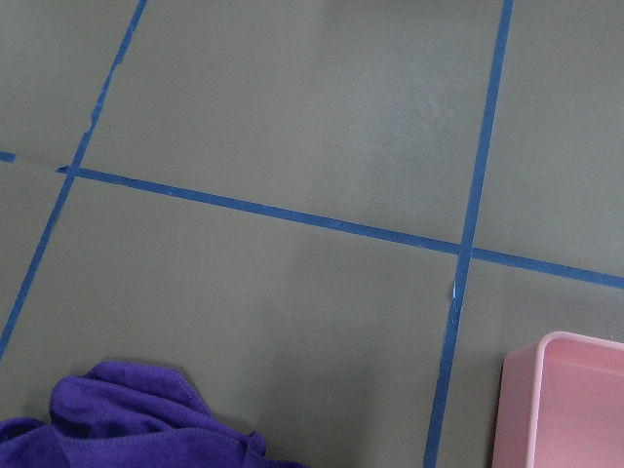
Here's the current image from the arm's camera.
How far is the spot at (467, 79) from the spot at (348, 56) in cm? No need to be exact. Format: JSON
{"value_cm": 13}

How far back from the lens is the spot at (348, 56) in cm? No need to be exact. Format: JSON
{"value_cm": 48}

Which sits closer to the camera, the spot at (180, 151) or the spot at (567, 373), in this frame? Format: JSON
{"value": "spot at (567, 373)"}

